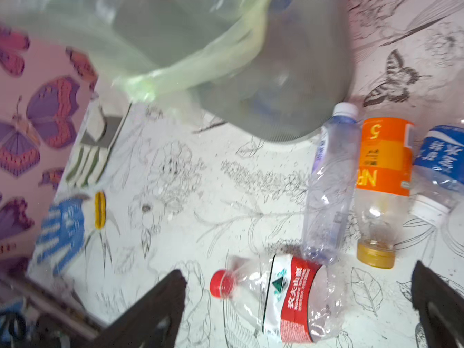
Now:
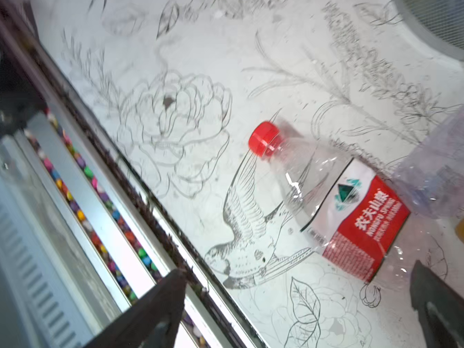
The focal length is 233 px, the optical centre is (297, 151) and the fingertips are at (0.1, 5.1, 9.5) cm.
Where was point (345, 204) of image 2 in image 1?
[282, 293]
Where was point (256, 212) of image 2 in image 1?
[247, 335]
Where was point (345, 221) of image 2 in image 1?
[283, 307]
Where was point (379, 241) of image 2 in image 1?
[301, 309]
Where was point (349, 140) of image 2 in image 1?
[275, 239]
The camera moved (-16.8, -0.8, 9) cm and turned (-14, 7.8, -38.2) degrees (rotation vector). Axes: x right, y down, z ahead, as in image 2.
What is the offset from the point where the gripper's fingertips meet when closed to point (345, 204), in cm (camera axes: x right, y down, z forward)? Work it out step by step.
In image 1: (282, 293)
Lens distortion: small
With the camera's turn undone = (282, 293) rotated by (14, -7.8, 38.2) degrees = (192, 186)
Disparity in x = 192 - 345 = -153 px
Pixels from centre = 192 - 297 = -105 px
Depth = (focal length · move right - pixels from centre · move ahead) / disparity = (233 · (-16.8) - (-105) · 9) / (-153) = (-3914.4 - (-945)) / (-153) = -2969.4 / (-153) = 19.4 cm
Right of the camera ≈ 4.0 cm
Down from the camera ≈ 4.1 cm
Offset = (right, down, depth) - fingertips = (4.0, 4.1, 19.4) - (0.1, 5.1, 9.5) = (3.9, -1.0, 9.9) cm
Would closing now pinch that exact spot? no
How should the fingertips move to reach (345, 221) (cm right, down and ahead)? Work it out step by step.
In image 1: (283, 307)
Lens distortion: small
With the camera's turn undone = (283, 307) rotated by (14, -7.8, 38.2) degrees = (185, 196)
Disparity in x = 185 - 345 = -160 px
Pixels from centre = 185 - 297 = -112 px
Depth = (focal length · move right - pixels from centre · move ahead) / disparity = (233 · (-16.8) - (-112) · 9) / (-160) = (-3914.4 - (-1008)) / (-160) = -2906.4 / (-160) = 18.2 cm
Right of the camera ≈ 3.7 cm
Down from the camera ≈ 5.1 cm
Offset = (right, down, depth) - fingertips = (3.7, 5.1, 18.2) - (0.1, 5.1, 9.5) = (3.6, 0.0, 8.7) cm
Would closing now pinch that exact spot? no
